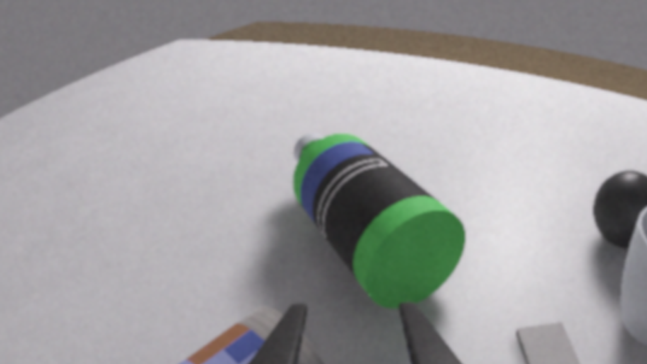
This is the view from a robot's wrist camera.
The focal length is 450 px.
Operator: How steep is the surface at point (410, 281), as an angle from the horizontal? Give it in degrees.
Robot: 90°.
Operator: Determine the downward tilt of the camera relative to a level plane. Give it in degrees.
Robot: 31°.
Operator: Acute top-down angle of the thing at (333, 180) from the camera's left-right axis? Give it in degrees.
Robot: 67°.
